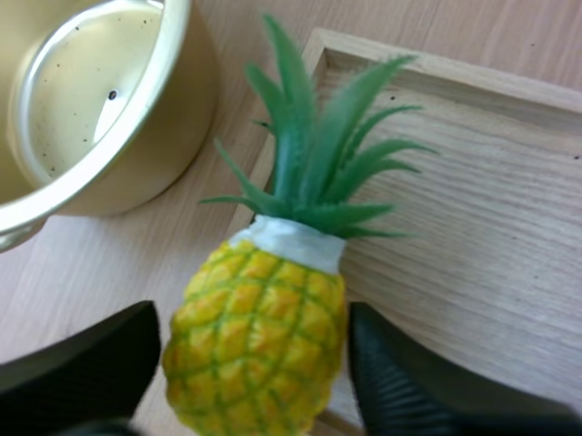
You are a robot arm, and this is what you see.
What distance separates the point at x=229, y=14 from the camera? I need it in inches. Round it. Its depth is about 8 in.
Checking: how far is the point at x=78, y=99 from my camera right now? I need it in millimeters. 201 mm from the camera.
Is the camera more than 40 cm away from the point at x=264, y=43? no
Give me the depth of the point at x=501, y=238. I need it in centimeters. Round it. Around 14 cm.
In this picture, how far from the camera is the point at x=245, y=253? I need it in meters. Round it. The camera is 0.11 m from the point at x=245, y=253.
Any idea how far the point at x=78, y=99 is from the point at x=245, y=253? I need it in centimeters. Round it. Looks like 16 cm.
